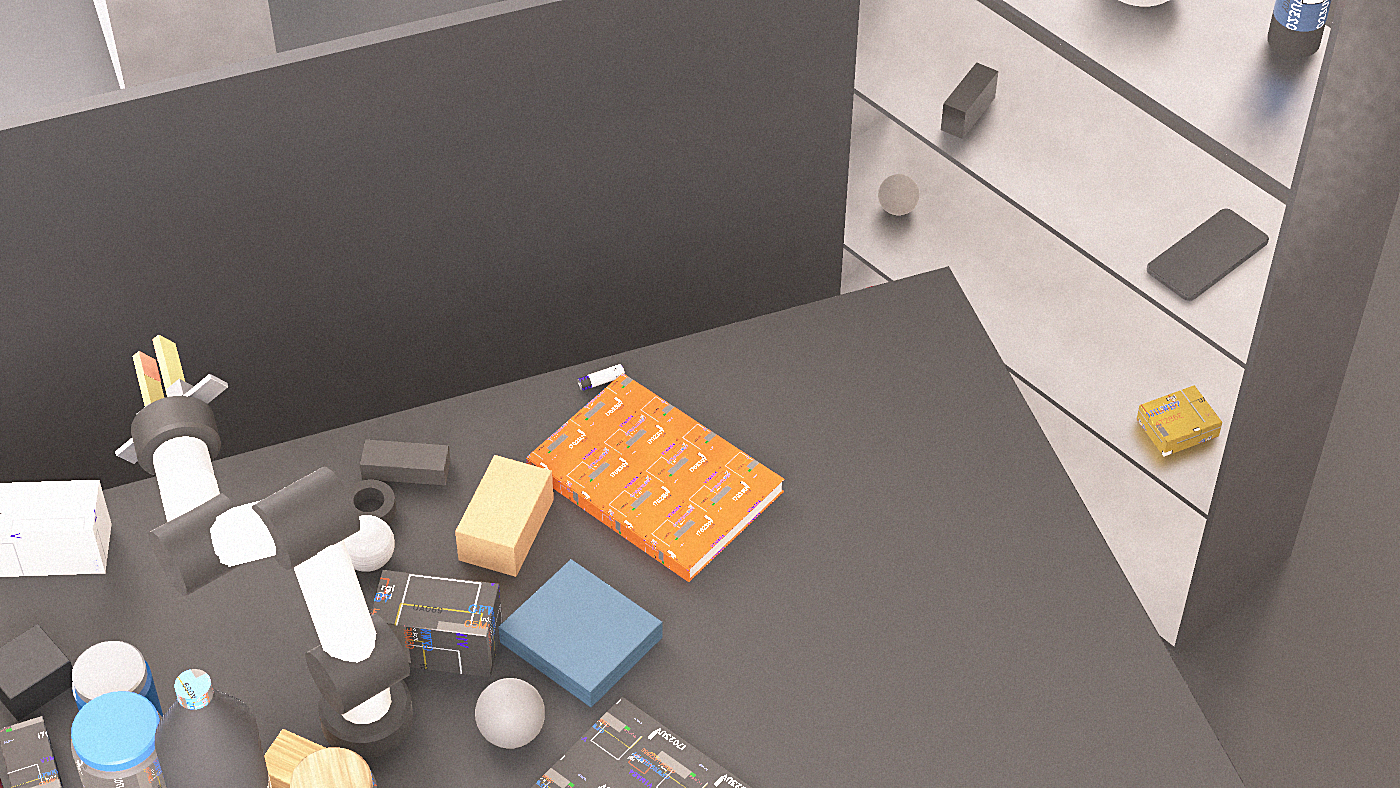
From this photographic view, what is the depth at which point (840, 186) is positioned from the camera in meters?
3.215

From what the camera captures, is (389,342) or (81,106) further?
(389,342)

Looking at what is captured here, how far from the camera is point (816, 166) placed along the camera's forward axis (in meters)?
3.172

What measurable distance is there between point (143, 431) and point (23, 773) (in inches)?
13.42

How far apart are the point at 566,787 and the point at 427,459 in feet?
1.367

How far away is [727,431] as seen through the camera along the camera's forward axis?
8.990 ft

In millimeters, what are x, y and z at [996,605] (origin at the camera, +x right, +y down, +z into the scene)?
(298, 212, 2596)

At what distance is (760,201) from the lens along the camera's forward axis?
3.184m

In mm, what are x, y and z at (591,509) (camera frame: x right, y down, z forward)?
(-112, 119, 2660)

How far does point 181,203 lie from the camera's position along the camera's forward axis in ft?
9.371

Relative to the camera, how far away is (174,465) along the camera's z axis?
238.4 centimetres

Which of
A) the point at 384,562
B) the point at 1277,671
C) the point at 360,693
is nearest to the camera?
the point at 360,693

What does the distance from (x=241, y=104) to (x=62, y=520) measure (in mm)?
506

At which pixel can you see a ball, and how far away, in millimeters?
(510, 713), 2439 millimeters

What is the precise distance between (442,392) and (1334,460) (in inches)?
51.30

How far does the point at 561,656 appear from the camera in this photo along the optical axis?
8.267ft

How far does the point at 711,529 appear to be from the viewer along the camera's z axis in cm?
263.0

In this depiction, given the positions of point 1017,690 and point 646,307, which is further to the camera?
point 646,307
